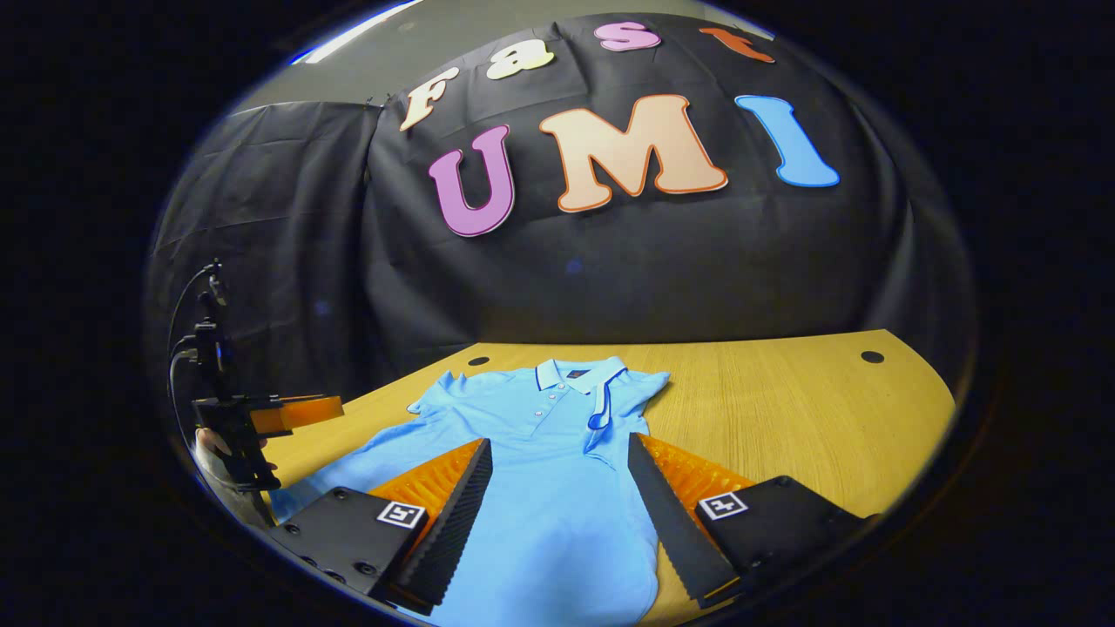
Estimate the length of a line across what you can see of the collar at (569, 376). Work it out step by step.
Physical size: about 14.3 cm
Opposite edges: (537, 378), (616, 374)
Size in the image = sqrt((616 - 537)^2 + (378 - 374)^2) = 79 px
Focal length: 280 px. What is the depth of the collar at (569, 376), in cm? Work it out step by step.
Depth = focal length * physical size / size in the image = 280 * 14.3 / 79 = 50.7 cm
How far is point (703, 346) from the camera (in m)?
0.511
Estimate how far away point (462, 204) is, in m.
0.649
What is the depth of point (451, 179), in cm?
63.5
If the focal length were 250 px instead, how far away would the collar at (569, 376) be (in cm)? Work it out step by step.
Depth = focal length * physical size / size in the image = 250 * 14.3 / 79 = 45.3 cm
